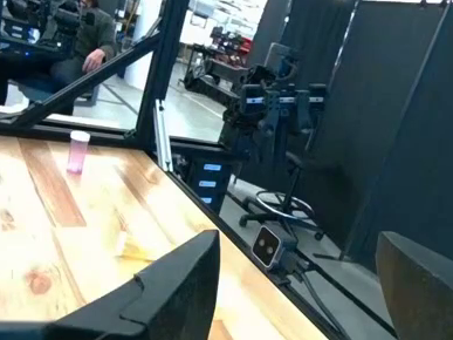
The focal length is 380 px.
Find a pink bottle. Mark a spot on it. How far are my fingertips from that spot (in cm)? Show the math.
Where the fingertips would meet: pixel (306, 249), depth: about 11.0 cm
Pink bottle: pixel (80, 137), depth: about 57.1 cm
Ahead = object depth - fingertip depth = 57.1 - 11.0 = 46.1 cm
Right of the fingertips: about -30.0 cm
Down from the fingertips: about -8.8 cm
Straight-line distance = sqrt(ahead^2 + right^2 + down^2) = sqrt(46.1^2 + (-30.0)^2 + (-8.8)^2) = 55.7 cm
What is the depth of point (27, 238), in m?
0.400
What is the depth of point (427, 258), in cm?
8.5
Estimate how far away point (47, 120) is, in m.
0.693
